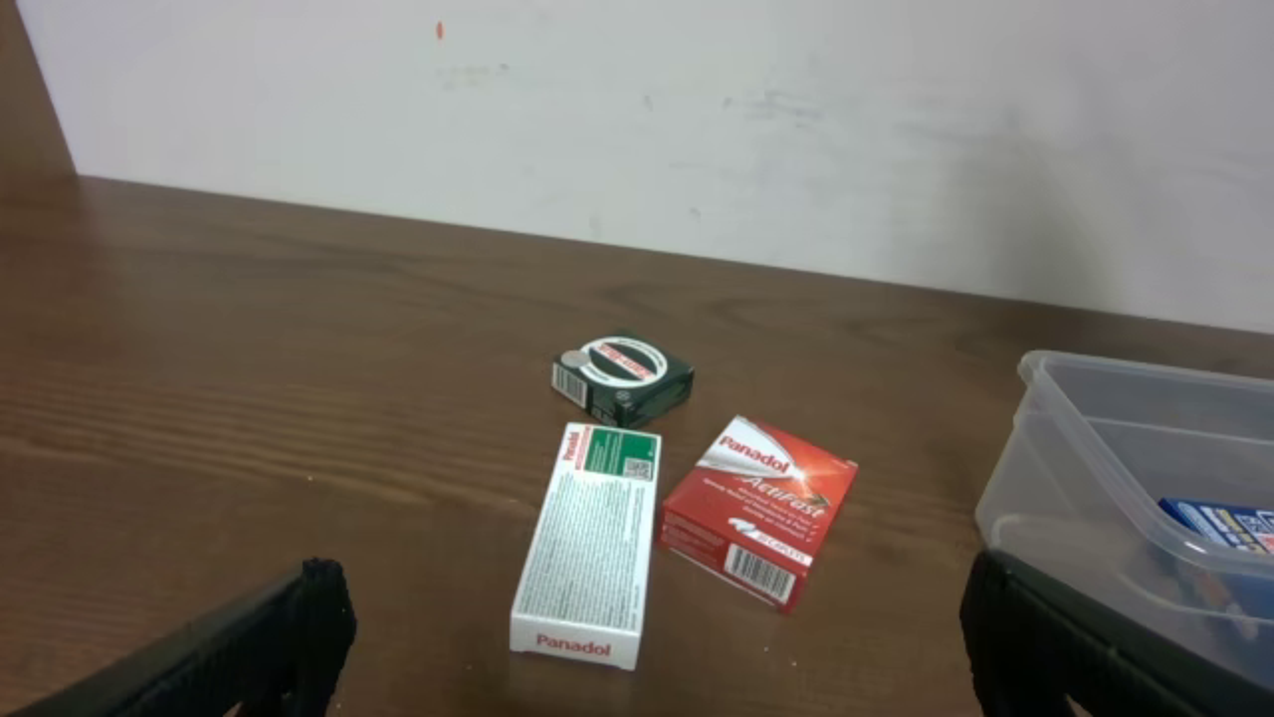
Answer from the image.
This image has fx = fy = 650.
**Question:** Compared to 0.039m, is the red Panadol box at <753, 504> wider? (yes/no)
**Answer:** Yes.

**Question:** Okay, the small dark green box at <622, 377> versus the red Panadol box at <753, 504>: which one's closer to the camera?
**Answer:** The red Panadol box.

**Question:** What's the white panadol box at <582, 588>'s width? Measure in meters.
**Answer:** 0.049m.

